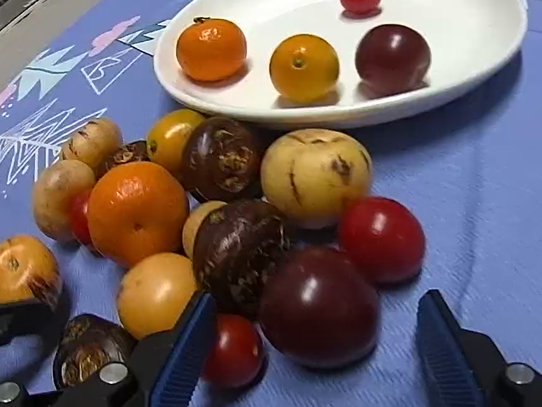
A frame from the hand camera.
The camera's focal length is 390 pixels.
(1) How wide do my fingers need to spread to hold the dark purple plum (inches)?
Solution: 1.6 inches
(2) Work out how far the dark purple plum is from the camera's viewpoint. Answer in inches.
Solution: 4.3 inches
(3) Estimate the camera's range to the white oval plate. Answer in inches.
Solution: 7.2 inches
